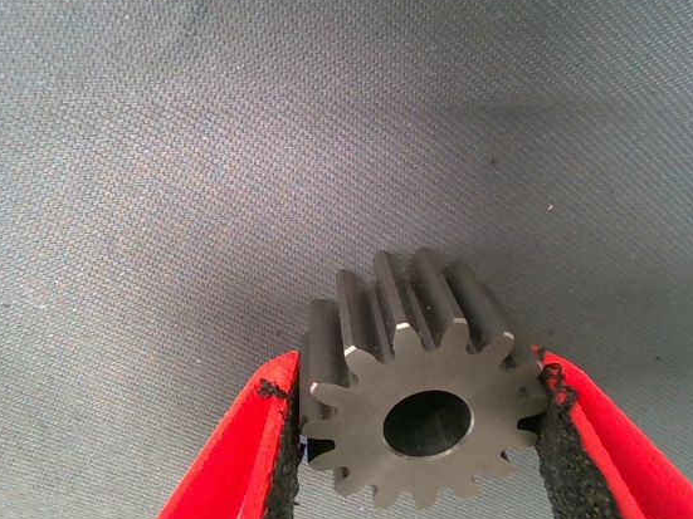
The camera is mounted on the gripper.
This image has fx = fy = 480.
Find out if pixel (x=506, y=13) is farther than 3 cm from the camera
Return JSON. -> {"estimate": true}
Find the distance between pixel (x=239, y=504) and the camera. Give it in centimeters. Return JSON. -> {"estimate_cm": 6.5}
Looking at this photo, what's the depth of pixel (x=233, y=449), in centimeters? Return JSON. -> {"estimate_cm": 7.0}
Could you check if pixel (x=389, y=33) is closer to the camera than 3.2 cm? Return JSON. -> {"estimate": false}
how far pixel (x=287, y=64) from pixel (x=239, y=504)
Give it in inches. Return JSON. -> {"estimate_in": 2.6}
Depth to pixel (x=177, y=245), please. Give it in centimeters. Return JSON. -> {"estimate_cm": 9.1}
